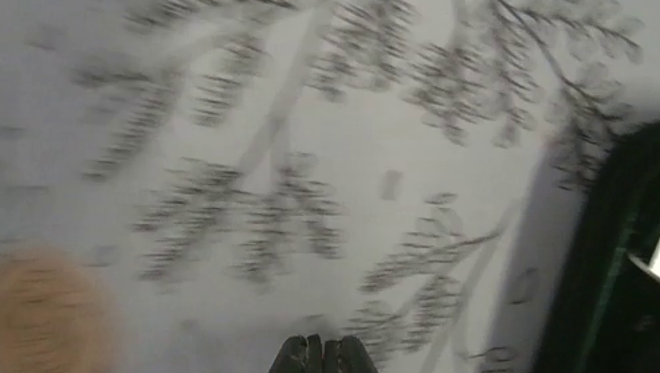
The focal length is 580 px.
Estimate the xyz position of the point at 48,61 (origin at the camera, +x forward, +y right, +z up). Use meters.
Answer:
(0.092, -0.046, 0.020)

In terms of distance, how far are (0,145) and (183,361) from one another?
0.049 meters

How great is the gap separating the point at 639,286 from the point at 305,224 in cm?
5.0

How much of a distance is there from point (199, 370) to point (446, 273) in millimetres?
46

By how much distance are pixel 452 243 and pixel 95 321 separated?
63mm

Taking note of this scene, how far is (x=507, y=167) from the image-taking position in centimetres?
9.2

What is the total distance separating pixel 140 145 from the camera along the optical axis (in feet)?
0.310

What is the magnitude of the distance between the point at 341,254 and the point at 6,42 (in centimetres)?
6.5

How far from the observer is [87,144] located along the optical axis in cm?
9.5

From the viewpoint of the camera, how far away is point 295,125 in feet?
0.303

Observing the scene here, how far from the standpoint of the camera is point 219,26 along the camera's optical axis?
0.294ft

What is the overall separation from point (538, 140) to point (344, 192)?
0.031 meters

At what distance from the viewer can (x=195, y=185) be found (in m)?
0.095

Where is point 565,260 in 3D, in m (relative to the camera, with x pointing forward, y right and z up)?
(0.093, 0.037, -0.012)

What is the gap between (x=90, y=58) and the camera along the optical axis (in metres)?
0.092

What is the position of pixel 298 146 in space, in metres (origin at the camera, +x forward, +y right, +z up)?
(0.093, -0.005, 0.006)

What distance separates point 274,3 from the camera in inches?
3.48

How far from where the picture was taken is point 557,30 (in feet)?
0.286
